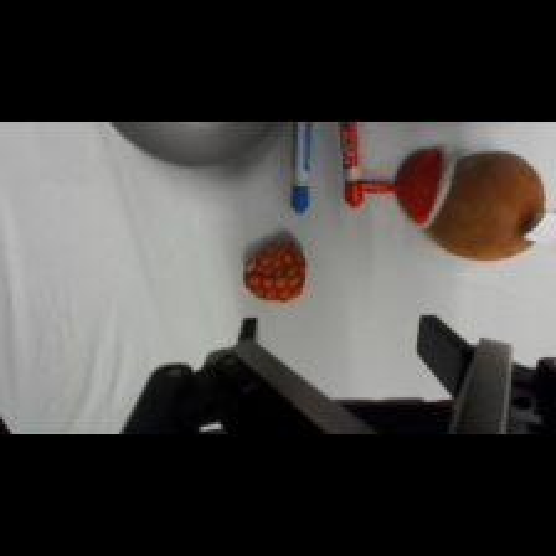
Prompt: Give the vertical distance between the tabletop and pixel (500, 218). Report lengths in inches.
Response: roughly 3.2 inches

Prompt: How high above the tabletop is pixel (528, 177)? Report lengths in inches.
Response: roughly 2.9 inches

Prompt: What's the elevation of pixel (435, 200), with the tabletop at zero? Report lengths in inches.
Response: roughly 2.1 inches

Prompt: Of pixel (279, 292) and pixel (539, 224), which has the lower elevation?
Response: pixel (279, 292)

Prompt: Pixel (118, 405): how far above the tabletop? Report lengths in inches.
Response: roughly 0.0 inches

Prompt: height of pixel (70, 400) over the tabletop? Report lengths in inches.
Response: roughly 0.0 inches

